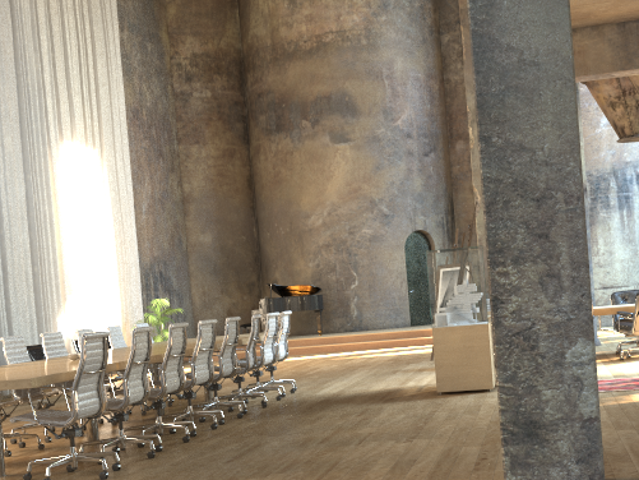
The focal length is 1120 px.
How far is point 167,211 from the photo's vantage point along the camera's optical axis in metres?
26.5

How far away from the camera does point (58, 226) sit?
19.8m

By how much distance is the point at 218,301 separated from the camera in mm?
27905

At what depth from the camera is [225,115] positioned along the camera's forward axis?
2855 centimetres

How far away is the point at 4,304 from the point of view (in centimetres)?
1753

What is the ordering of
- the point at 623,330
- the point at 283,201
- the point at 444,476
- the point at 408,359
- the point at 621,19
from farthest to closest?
1. the point at 283,201
2. the point at 408,359
3. the point at 623,330
4. the point at 621,19
5. the point at 444,476

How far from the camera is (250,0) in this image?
28.3 m

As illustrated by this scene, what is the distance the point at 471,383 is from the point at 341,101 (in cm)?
1580

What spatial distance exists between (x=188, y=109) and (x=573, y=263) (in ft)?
77.3

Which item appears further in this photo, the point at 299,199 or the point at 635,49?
the point at 299,199

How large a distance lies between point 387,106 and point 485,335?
15692mm

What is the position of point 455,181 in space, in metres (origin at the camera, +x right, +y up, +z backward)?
(3.37, 1.41, -28.26)

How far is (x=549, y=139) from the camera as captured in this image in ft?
16.9

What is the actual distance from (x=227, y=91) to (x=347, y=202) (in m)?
4.55

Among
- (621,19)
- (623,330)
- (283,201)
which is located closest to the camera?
(621,19)

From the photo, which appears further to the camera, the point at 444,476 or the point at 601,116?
the point at 601,116

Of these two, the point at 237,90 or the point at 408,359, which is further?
the point at 237,90

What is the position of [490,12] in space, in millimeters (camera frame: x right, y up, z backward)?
(768, 1018, -5230)

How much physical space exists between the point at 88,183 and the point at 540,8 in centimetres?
1708

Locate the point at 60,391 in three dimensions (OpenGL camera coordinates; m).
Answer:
(-2.43, -1.42, -10.36)

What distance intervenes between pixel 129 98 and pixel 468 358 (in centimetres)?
1472

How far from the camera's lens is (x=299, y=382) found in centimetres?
1569

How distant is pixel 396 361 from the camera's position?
18.7 meters
